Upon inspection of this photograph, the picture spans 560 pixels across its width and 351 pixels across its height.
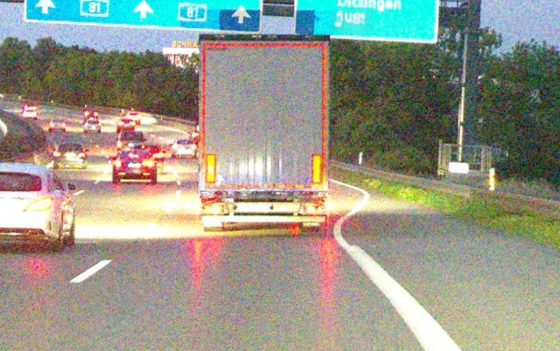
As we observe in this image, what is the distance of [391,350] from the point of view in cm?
1957

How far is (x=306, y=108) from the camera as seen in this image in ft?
151

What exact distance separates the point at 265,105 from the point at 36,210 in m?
9.88

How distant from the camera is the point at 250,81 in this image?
151 feet

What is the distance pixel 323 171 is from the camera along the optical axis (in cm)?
4613

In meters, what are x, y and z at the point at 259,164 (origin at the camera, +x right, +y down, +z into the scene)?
(-0.40, -0.21, 46.15)

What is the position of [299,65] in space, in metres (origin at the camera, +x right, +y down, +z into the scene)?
(0.38, -2.07, 46.10)

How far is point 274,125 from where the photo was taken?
151ft

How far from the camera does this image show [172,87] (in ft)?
151

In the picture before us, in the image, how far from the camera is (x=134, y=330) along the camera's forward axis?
859 inches

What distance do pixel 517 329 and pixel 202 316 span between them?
3.46 metres

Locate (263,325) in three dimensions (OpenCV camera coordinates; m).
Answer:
(-0.15, 1.38, 22.64)

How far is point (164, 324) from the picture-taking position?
22.8 meters

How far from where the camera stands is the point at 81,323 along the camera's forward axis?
897 inches

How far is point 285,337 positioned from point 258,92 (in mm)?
25346
